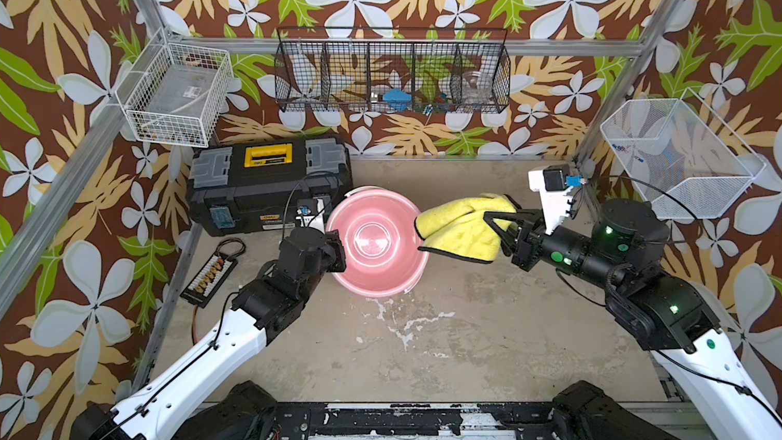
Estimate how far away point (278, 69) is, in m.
0.98
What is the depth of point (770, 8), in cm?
65.0
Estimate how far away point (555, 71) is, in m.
1.03
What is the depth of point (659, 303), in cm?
42.9
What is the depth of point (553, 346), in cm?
86.0
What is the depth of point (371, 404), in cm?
78.8
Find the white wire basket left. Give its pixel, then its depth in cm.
(175, 93), 87.0 cm
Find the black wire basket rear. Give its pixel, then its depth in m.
(370, 69), 0.987 m
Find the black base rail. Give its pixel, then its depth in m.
(535, 424), 0.759 m
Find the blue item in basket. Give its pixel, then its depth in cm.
(397, 99), 96.2 cm
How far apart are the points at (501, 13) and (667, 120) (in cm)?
46.0
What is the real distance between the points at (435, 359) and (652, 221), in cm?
56.3
